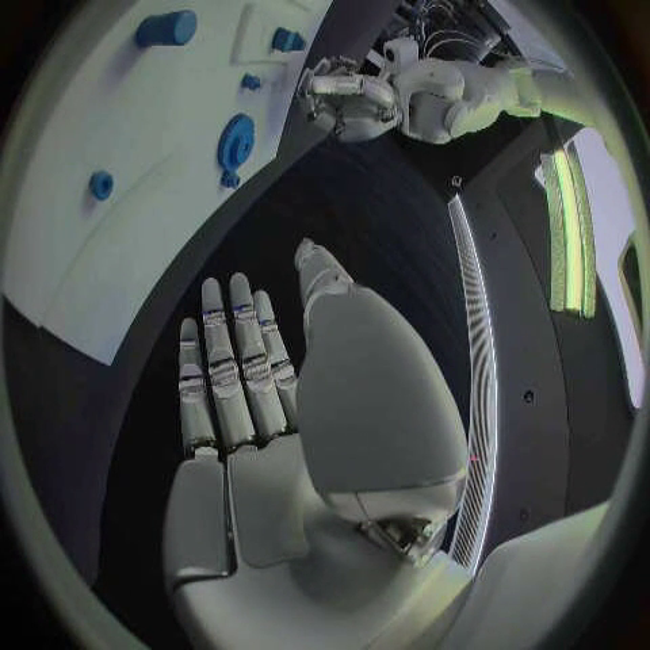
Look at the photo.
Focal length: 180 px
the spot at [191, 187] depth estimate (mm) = 150
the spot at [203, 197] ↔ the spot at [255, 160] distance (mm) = 118
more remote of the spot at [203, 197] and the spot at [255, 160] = spot at [255, 160]
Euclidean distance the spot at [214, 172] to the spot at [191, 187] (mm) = 38
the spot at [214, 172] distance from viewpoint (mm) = 172
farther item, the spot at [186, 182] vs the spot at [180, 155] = spot at [186, 182]
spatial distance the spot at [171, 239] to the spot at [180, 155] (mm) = 79
